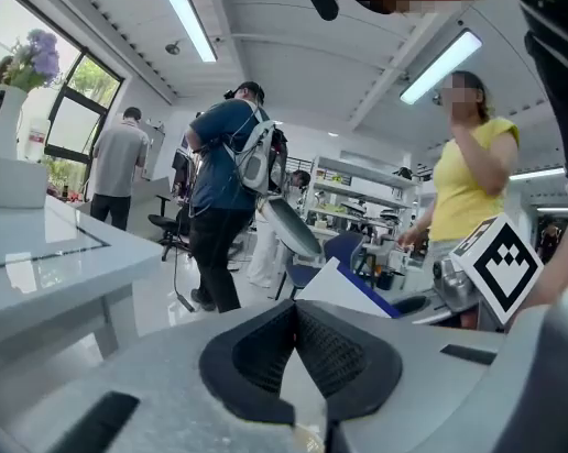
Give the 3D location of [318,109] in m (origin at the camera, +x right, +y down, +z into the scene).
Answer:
(0.632, -2.198, 2.664)

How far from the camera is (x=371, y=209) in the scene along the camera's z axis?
146.25 inches

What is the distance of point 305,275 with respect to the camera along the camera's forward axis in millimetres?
1245

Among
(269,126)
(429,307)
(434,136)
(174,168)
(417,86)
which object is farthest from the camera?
(174,168)

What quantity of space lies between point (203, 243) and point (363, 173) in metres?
2.77

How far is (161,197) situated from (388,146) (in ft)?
13.70

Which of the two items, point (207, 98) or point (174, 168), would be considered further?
point (174, 168)

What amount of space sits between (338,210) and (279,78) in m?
2.30

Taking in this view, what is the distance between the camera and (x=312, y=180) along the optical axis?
7.946 feet

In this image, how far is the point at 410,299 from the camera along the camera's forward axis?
0.17 meters

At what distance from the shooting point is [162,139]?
2536mm

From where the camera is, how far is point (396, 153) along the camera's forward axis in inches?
115.47

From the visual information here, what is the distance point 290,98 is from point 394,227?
9.545 ft

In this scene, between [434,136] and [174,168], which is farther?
[174,168]

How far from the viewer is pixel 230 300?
89.4 cm

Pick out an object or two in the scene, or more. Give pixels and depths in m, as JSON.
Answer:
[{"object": "packet", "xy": [342, 289], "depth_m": 0.173}]

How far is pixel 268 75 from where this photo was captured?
1.99 metres

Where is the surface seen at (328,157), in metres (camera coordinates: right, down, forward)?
(0.690, -1.074, 2.411)
